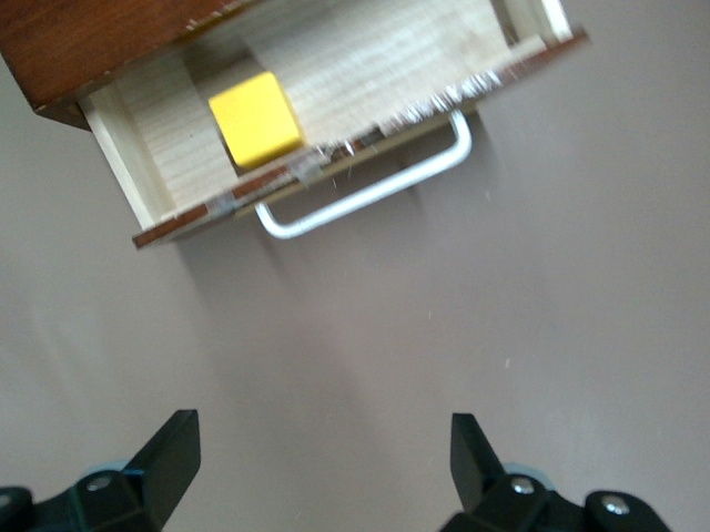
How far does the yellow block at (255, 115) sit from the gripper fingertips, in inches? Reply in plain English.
Measured at the fingertips, my distance to the yellow block at (255, 115) is 8.6 in.
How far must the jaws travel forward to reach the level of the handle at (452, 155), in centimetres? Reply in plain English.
The axial distance from the jaws to the handle at (452, 155) is 16.3 cm.
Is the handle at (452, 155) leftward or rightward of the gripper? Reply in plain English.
Relative to the end effector, the handle at (452, 155) falls on the right.
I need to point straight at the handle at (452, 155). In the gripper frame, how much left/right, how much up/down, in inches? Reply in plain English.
In the end effector's frame, pointing the fingers straight at the handle at (452, 155) calls for a shift of 3.2 in to the right and 4.9 in up.
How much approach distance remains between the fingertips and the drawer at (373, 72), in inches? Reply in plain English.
Moving straight along its axis, the tool tip reaches the level of the drawer at (373, 72) after 7.7 in.
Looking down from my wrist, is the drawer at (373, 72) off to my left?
no
